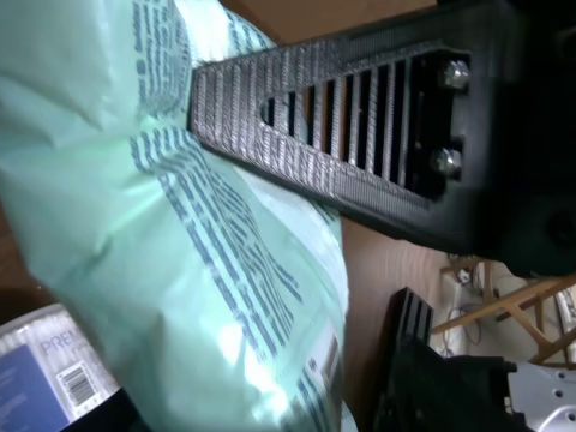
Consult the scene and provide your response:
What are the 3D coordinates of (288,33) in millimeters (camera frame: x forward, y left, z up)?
(743, -2, 350)

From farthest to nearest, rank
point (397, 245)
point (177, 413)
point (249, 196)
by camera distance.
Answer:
point (397, 245), point (249, 196), point (177, 413)

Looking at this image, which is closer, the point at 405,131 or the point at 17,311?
the point at 405,131

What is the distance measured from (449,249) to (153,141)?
0.075m

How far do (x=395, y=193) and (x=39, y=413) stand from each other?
0.260 metres

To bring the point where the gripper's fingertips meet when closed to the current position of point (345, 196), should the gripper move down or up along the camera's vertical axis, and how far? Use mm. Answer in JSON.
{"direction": "up", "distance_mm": 38}

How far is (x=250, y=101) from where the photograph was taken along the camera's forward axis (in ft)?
0.264

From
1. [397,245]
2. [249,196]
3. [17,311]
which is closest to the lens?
[249,196]

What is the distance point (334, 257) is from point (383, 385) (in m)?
0.445

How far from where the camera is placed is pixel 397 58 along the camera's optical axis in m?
0.086

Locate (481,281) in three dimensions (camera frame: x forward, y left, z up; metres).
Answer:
(2.433, -1.238, -0.417)

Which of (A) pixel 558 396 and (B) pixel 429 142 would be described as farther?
(A) pixel 558 396

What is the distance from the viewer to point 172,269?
2.26 inches

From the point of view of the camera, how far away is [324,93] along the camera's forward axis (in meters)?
0.085

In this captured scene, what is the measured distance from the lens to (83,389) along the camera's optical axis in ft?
0.834

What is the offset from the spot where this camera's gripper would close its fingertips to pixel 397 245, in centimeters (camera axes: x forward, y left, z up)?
(56.8, -18.6, -1.6)

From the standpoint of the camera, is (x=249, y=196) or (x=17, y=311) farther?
(x=17, y=311)

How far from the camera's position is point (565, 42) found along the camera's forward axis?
3.54 inches

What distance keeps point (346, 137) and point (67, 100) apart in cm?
5.6

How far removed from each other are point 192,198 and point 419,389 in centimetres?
5.3

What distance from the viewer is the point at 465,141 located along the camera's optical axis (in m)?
0.092

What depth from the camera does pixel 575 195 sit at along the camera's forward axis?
0.083 meters

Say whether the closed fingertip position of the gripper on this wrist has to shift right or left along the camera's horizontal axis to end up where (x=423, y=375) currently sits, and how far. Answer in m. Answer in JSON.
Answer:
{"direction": "right", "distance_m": 0.022}

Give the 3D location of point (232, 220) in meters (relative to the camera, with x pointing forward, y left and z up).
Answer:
(0.070, 0.010, -0.001)

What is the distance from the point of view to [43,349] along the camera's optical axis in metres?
0.251

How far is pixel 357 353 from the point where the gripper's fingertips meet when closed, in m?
0.428

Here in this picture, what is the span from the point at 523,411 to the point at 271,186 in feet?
1.152
